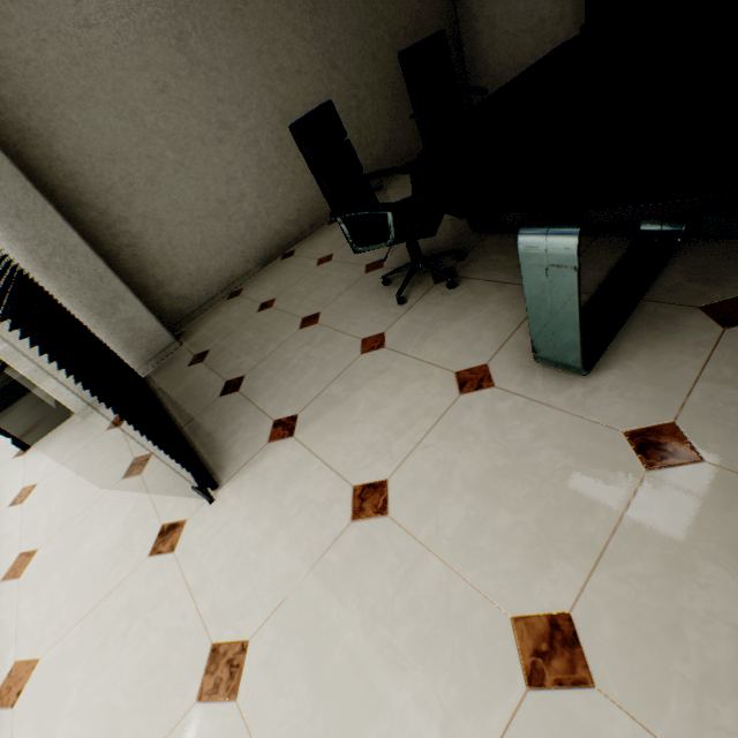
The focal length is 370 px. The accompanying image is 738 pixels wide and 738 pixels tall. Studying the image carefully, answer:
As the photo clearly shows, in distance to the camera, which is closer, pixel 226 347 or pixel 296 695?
pixel 296 695

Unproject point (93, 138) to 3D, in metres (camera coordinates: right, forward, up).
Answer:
(-2.23, 2.99, 1.87)

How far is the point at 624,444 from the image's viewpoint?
4.26 feet

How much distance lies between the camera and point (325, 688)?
3.67ft

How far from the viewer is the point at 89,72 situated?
2.87m

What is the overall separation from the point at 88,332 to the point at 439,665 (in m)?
3.02

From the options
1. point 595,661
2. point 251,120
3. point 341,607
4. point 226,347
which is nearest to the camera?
point 595,661

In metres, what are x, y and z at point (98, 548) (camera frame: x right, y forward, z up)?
(-1.42, 1.94, -0.94)

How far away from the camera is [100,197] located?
3.12 meters

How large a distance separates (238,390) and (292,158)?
2.90 meters

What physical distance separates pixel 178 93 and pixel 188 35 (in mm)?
479

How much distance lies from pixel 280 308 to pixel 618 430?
2631 millimetres

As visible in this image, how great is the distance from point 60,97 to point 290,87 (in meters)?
2.03

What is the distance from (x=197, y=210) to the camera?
3.61m

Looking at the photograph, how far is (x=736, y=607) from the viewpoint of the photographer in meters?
0.92

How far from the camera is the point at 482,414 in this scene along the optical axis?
1618mm

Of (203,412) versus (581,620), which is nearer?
(581,620)

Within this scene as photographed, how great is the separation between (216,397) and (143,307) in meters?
1.31

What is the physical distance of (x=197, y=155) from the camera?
11.4ft

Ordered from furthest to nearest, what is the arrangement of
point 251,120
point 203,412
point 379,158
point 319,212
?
point 379,158
point 319,212
point 251,120
point 203,412

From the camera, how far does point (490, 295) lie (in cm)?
221

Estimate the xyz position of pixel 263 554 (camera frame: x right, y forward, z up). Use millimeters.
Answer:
(-439, 1535, -770)

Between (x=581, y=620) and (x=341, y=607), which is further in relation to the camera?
(x=341, y=607)
